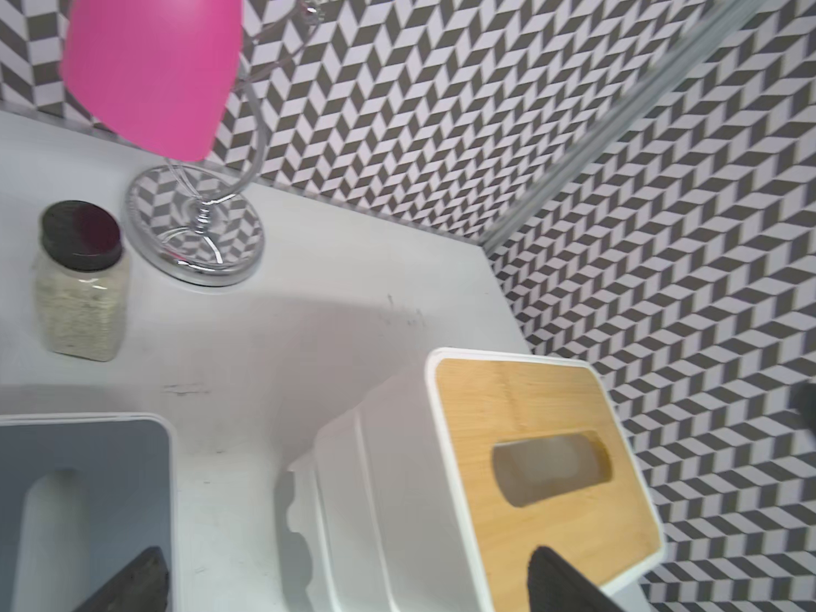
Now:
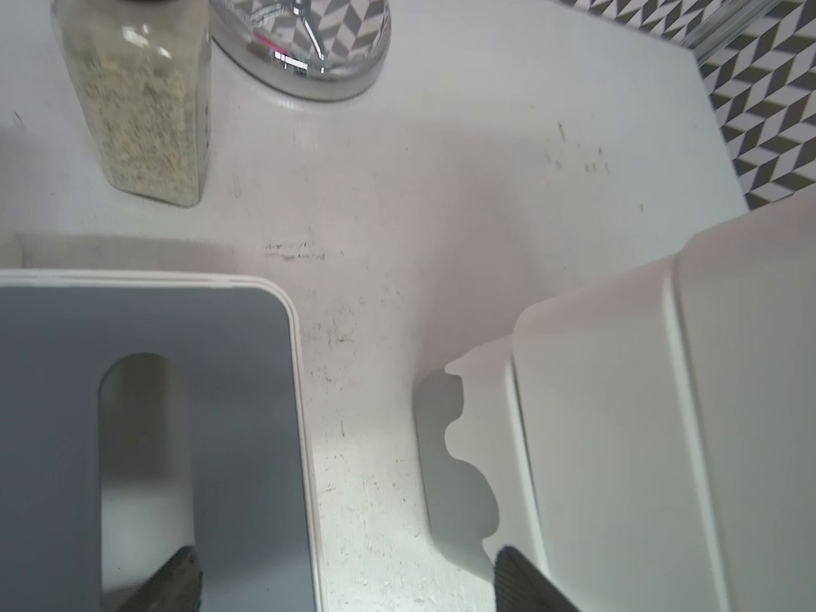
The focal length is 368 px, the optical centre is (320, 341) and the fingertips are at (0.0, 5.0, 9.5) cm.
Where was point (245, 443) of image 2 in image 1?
[129, 526]
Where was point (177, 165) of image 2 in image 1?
[99, 339]
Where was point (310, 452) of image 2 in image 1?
[179, 538]
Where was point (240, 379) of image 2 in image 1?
[129, 482]
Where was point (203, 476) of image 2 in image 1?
[95, 552]
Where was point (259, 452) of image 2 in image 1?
[138, 532]
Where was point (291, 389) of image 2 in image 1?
[167, 489]
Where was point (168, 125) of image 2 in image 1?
[96, 320]
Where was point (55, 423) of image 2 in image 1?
out of view
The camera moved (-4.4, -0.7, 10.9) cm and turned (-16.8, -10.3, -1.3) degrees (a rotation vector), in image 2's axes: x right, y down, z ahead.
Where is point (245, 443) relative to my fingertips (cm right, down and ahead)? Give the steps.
Match in image 1: (129, 526)
Lens distortion: small, but non-square pixels can throw off triangulation
Depth by eye ≈ 14.8 cm
Right of the camera ≈ -3.0 cm
Down from the camera ≈ 3.8 cm
From the fingertips = (right, down, depth) - fingertips = (-3.0, 3.8, 14.8) - (0.0, 5.0, 9.5) = (-3.0, -1.2, 5.3) cm
Between the fingers? no
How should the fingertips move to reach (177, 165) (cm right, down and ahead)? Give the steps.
Match in image 1: (99, 339)
Lens distortion: small, but non-square pixels can throw off triangulation
Depth by eye ≈ 18.6 cm
Right of the camera ≈ -7.3 cm
Down from the camera ≈ -8.4 cm
From the fingertips = (right, down, depth) - fingertips = (-7.3, -8.4, 18.6) - (0.0, 5.0, 9.5) = (-7.3, -13.4, 9.1) cm
Between the fingers? no
